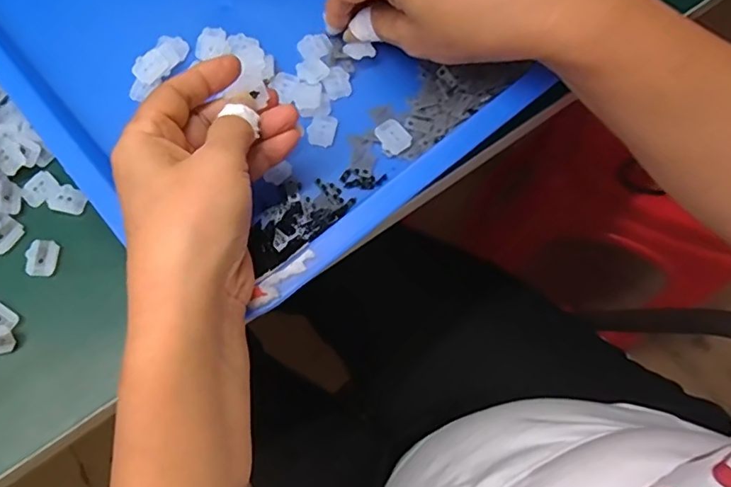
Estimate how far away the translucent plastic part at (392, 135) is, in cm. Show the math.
Edge pixels: (383, 121), (403, 153)
True size ~ 2.3 cm
Apparent size = sqrt((403 - 383)**2 + (153 - 121)**2) = 38 px
Focal length ~ 540 px
Depth = focal length * true size / apparent size = 540 * 2.3 / 38 = 32.7 cm
